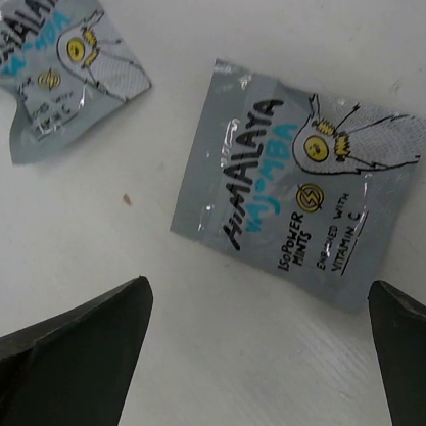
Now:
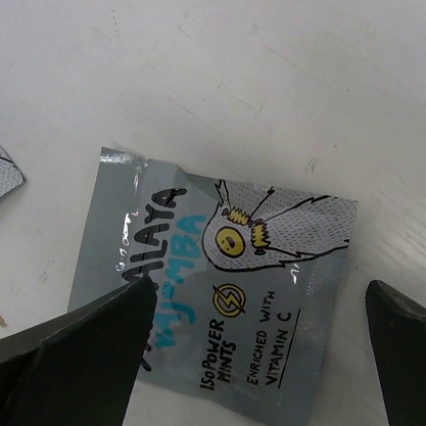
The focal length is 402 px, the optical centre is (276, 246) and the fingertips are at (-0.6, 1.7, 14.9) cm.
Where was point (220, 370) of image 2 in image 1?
[295, 254]
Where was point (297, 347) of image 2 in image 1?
[361, 243]
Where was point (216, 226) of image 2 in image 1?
[305, 134]
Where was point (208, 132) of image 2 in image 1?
[307, 50]
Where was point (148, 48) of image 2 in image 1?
out of view
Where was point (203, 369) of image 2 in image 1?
[282, 252]
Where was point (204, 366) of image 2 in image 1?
[283, 250]
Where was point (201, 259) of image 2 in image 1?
[290, 162]
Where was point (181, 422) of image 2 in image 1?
[259, 294]
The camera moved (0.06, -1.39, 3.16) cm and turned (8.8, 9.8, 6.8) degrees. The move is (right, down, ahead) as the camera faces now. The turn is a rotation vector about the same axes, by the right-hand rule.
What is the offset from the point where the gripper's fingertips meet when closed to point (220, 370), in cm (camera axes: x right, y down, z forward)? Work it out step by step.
Match in image 1: (295, 254)
Lens distortion: small
With the camera's turn undone = (295, 254) rotated by (-8.8, -9.8, -6.8) degrees = (230, 318)
Disparity in y = 318 - 370 = -52 px
Pixels from centre = 318 - 246 = 72 px
Depth = (focal length · move down - pixels from centre · move ahead) / disparity = (402 · (-1.39) - 72 · 3.16) / (-52) = (-558.78 - 227.52) / (-52) = -786.3 / (-52) = 15.1 cm
Right of the camera = (x - centre x) · depth / focal length = (220 - 276) · 15.1 / 402 = -2.1 cm
Down from the camera = (y - centre y) · depth / focal length = (370 - 246) · 15.1 / 402 = 4.7 cm
From the fingertips = (right, down, depth) - fingertips = (-2.1, 4.7, 15.1) - (-0.6, 1.7, 14.9) = (-1.5, 3.0, 0.2) cm
If I closed now, would that point be between the fingertips? no
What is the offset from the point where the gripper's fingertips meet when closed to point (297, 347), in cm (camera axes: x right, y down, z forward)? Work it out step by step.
Match in image 1: (361, 243)
Lens distortion: small
With the camera's turn undone = (361, 243) rotated by (-8.8, -9.8, -6.8) degrees = (294, 299)
Disparity in y = 299 - 347 = -48 px
Pixels from centre = 299 - 246 = 53 px
Depth = (focal length · move down - pixels from centre · move ahead) / disparity = (402 · (-1.39) - 53 · 3.16) / (-48) = (-558.78 - 167.48) / (-48) = -726.26 / (-48) = 15.1 cm
Right of the camera = (x - centre x) · depth / focal length = (297 - 276) · 15.1 / 402 = 0.8 cm
Down from the camera = (y - centre y) · depth / focal length = (347 - 246) · 15.1 / 402 = 3.8 cm
From the fingertips = (right, down, depth) - fingertips = (0.8, 3.8, 15.1) - (-0.6, 1.7, 14.9) = (1.4, 2.1, 0.2) cm
If I closed now, would that point be between the fingertips? maybe
